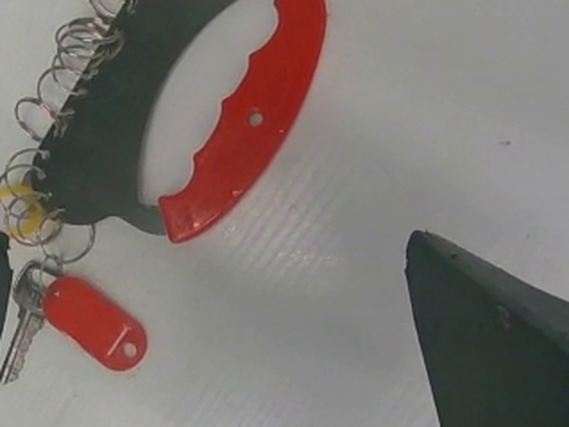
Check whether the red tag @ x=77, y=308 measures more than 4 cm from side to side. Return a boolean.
False

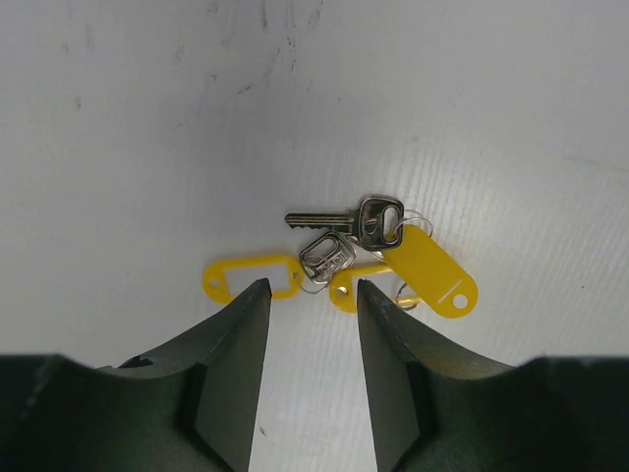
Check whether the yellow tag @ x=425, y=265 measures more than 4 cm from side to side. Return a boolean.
False

